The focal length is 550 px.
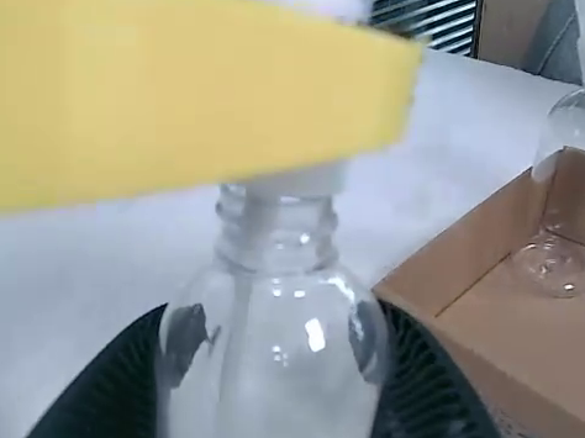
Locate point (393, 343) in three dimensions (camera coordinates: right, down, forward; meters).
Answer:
(0.021, 0.026, 0.114)

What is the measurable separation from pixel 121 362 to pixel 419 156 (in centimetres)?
33.4

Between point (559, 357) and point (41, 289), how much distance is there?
0.268m

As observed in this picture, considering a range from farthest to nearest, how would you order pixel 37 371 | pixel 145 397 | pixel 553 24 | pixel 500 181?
1. pixel 553 24
2. pixel 500 181
3. pixel 37 371
4. pixel 145 397

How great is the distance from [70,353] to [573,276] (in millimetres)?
251

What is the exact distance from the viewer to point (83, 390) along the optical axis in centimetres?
9.6

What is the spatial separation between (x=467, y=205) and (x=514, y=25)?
70.9 centimetres

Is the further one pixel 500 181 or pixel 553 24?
pixel 553 24

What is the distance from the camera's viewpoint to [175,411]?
10.2cm

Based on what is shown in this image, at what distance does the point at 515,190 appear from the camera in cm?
27.3

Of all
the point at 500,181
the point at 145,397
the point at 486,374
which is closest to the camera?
the point at 145,397

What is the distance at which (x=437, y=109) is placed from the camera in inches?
18.34

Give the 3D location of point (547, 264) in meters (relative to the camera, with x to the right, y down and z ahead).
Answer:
(0.130, 0.024, 0.287)

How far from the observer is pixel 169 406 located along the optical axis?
101mm

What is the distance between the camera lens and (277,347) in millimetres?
99

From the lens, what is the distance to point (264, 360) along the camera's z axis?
0.099 meters

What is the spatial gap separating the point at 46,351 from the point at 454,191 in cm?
26.0

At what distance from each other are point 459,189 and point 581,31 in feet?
0.510

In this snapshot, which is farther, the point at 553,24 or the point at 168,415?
the point at 553,24

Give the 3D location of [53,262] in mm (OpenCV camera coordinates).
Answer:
(-142, 26, 329)

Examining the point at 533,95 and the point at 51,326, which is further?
the point at 533,95

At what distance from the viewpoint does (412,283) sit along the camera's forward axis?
9.46 inches

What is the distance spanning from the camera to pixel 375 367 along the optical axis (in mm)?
106
